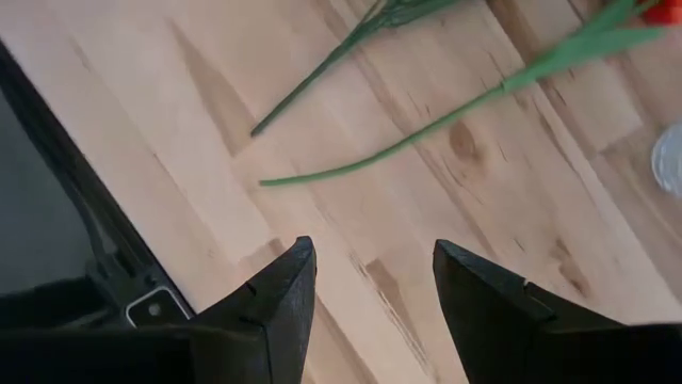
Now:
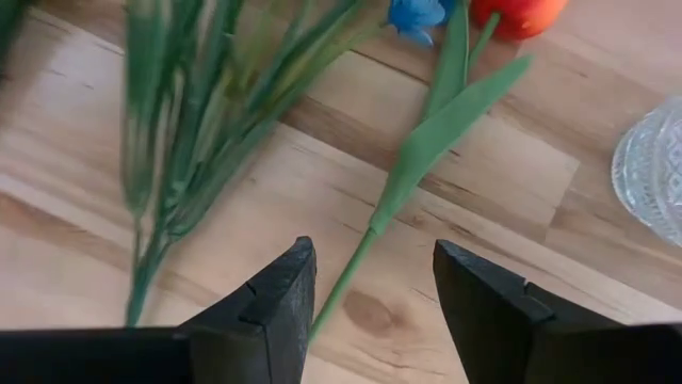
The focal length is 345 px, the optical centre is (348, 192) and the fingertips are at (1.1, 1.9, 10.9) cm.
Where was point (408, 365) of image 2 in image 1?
[465, 186]
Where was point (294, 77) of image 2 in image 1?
out of view
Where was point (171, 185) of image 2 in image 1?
out of view
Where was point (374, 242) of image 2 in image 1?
[491, 100]
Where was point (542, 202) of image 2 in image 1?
[604, 135]
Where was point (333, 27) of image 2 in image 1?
out of view
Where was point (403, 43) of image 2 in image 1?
out of view
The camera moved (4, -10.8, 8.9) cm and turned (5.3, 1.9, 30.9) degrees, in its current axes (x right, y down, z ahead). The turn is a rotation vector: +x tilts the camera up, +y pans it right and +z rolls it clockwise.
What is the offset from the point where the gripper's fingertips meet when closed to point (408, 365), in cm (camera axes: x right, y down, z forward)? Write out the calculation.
In image 1: (465, 186)
Lens distortion: small
With the camera's turn undone = (465, 186) rotated by (-5.3, -1.9, -30.9) degrees = (441, 161)
Parallax in y = 161 - 365 = -204 px
Pixels from centre = 161 - 192 = -31 px
Depth = (focal length * move down - pixels from centre * move ahead) / parallax = (345 * (-10.8) - (-31) * 8.9) / (-204) = (-3726 - (-275.9)) / (-204) = -3450.1 / (-204) = 16.9 cm
Right of the camera = (x - centre x) * depth / focal length = (408 - 348) * 16.9 / 345 = 2.9 cm
Down from the camera = (y - centre y) * depth / focal length = (365 - 192) * 16.9 / 345 = 8.5 cm
From the fingertips = (right, down, depth) - fingertips = (2.9, 8.5, 16.9) - (1.1, 1.9, 10.9) = (1.8, 6.6, 6.0) cm
Would closing now pinch that exact spot? no
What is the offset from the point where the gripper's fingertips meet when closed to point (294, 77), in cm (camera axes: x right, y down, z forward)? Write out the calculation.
In image 1: out of view, so can't triangulate
Estimated depth ≈ 15.5 cm
Right of the camera = (x - centre x) * depth / focal length = (294 - 348) * 15.5 / 345 = -2.4 cm
Down from the camera = (y - centre y) * depth / focal length = (77 - 192) * 15.5 / 345 = -5.2 cm
From the fingertips = (right, down, depth) - fingertips = (-2.4, -5.2, 15.5) - (1.1, 1.9, 10.9) = (-3.5, -7.1, 4.6) cm
Would closing now pinch that exact spot? no
